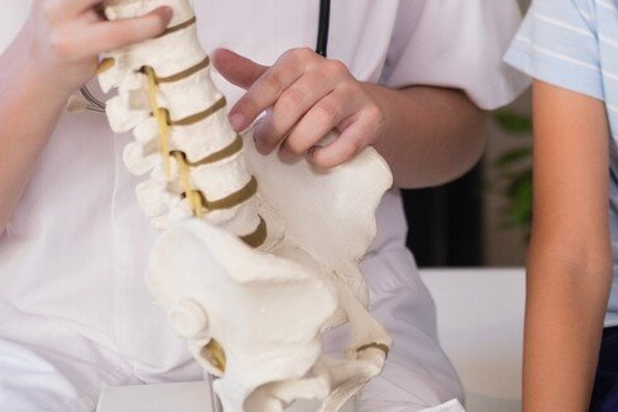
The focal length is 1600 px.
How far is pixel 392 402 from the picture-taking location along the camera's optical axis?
4.30 ft

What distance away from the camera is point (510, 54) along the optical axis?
1.49 m

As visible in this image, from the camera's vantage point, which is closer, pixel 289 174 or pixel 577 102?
pixel 289 174

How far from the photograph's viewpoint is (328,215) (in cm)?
121

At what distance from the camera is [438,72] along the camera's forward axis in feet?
4.99

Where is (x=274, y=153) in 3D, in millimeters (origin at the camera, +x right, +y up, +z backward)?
(-25, 39, -1213)

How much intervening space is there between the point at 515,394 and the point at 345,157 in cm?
58

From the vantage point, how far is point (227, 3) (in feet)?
4.54

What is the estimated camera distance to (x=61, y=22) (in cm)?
106

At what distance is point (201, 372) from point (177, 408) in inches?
3.8

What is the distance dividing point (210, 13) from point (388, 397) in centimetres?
36

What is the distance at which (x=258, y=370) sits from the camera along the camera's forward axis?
1081 mm

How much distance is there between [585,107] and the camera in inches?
57.1

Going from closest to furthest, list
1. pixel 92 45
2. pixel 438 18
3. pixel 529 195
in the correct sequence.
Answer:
1. pixel 92 45
2. pixel 438 18
3. pixel 529 195

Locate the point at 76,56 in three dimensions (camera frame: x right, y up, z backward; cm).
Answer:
(-15, 10, -106)

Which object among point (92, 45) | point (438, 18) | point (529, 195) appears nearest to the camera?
point (92, 45)

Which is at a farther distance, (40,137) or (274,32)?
(274,32)

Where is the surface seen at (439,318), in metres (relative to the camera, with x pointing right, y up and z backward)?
(0.15, -0.13, -1.89)

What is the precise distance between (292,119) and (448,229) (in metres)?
1.71

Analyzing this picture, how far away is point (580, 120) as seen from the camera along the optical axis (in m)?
1.45

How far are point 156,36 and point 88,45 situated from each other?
0.04 metres

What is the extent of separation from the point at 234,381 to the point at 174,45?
229 millimetres
